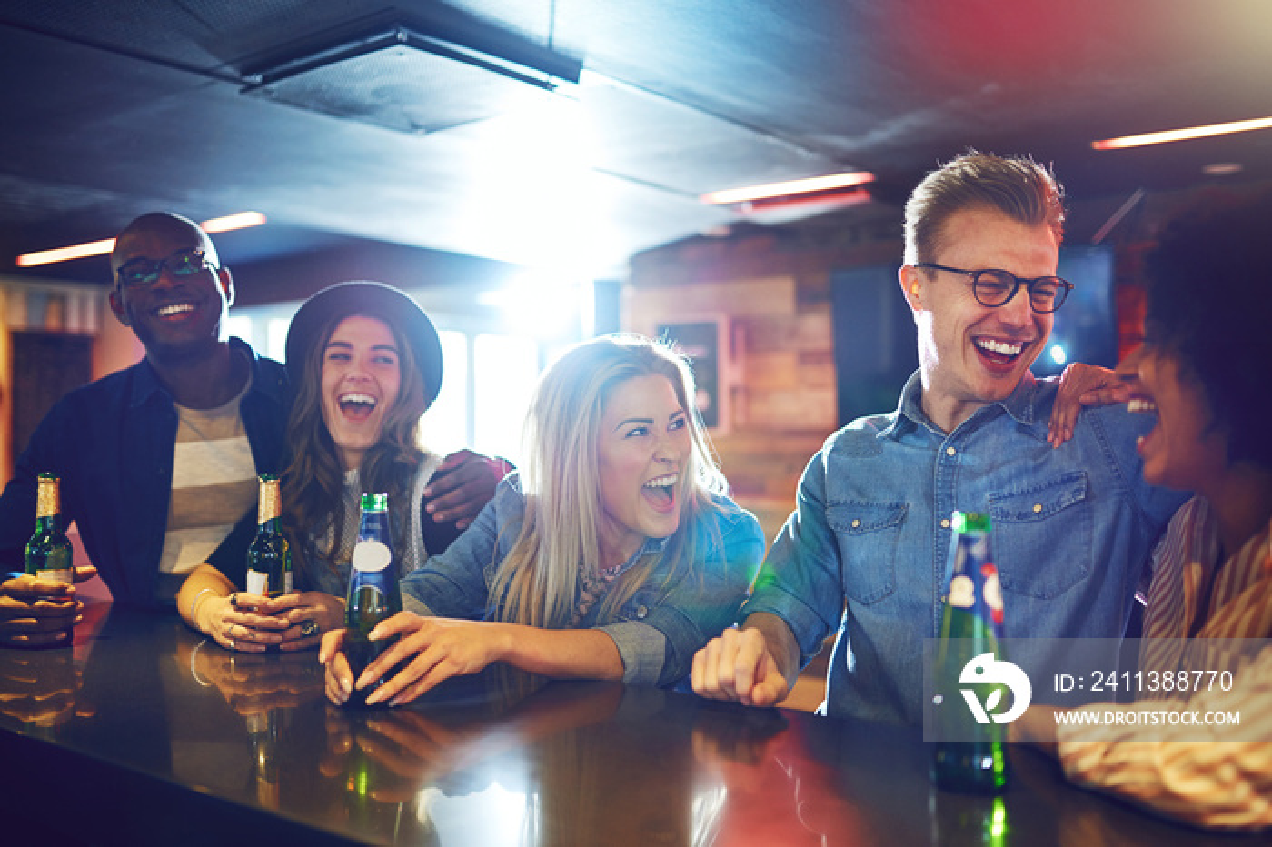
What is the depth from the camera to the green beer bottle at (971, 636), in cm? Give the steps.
Edge pixels: (967, 512), (966, 793)
True size across the view ~ 27.2 cm
Size in pixels = sqrt((967 - 966)**2 + (793 - 512)**2) = 281 px
Focal length ~ 950 px
Depth = focal length * true size / size in pixels = 950 * 27.2 / 281 = 92.0 cm
